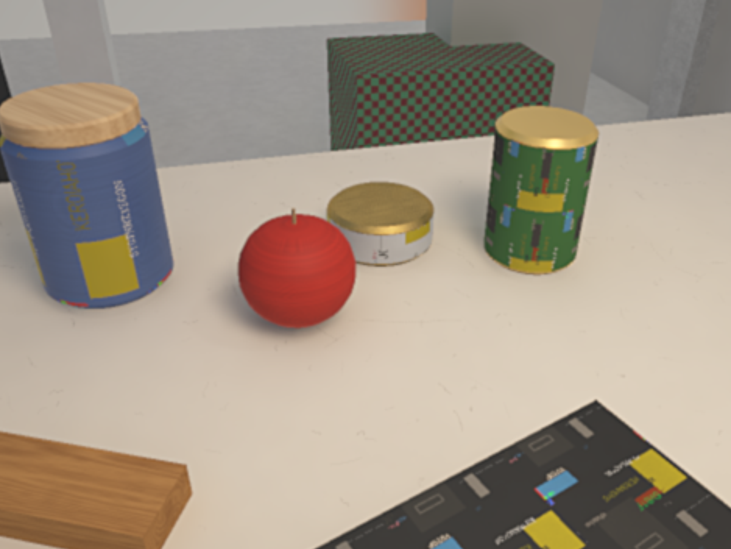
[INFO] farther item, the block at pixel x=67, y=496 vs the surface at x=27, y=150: the surface at x=27, y=150
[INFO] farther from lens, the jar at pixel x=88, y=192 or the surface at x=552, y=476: the jar at pixel x=88, y=192
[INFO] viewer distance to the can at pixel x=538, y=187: 48.2 cm
